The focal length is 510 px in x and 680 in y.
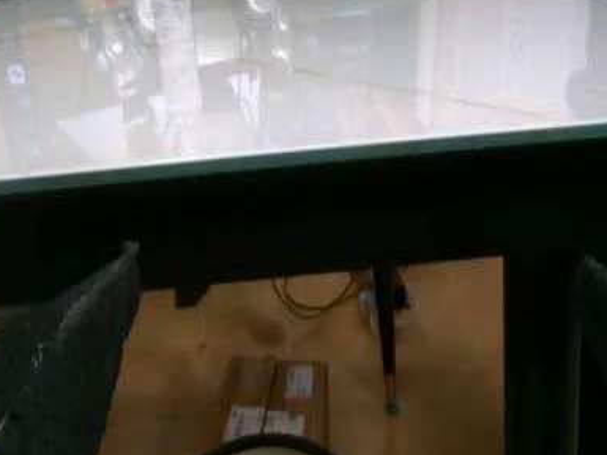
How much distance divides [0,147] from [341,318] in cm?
136.7

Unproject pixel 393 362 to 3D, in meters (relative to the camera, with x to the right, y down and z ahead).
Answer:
(0.216, 0.244, 1.215)

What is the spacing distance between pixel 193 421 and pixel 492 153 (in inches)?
46.36

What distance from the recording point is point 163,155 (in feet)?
0.652

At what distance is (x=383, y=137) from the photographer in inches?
7.73

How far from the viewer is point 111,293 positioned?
10.5 centimetres

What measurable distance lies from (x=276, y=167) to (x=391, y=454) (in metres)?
1.058

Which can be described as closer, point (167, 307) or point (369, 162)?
point (369, 162)

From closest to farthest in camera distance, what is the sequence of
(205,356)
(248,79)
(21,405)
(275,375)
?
(21,405), (248,79), (275,375), (205,356)

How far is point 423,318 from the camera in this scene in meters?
1.519

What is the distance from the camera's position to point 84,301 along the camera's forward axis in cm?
9.5

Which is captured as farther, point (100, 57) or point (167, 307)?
point (167, 307)

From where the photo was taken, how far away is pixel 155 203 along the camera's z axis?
0.193 meters

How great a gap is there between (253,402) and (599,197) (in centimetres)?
86.5

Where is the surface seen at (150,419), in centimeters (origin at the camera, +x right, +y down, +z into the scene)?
(-38.1, 36.0, 125.8)

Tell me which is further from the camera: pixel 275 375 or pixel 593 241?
pixel 275 375

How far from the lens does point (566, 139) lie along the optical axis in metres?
0.194

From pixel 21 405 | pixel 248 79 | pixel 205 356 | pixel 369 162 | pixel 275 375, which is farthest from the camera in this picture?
pixel 205 356

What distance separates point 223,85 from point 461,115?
0.123 m

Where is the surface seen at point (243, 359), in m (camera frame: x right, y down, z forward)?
(-0.127, 0.213, 1.086)

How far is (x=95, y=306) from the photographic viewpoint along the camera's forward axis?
0.097 metres

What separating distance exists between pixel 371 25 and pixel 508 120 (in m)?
0.188

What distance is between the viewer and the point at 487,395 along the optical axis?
4.151 ft
